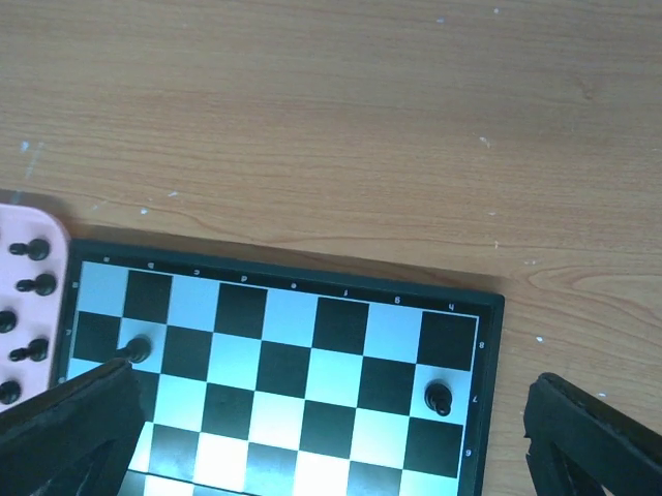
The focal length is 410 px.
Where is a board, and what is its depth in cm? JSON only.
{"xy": [290, 372], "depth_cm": 24.7}
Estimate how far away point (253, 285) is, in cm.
25.2
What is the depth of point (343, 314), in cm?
24.5
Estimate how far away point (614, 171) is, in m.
0.247
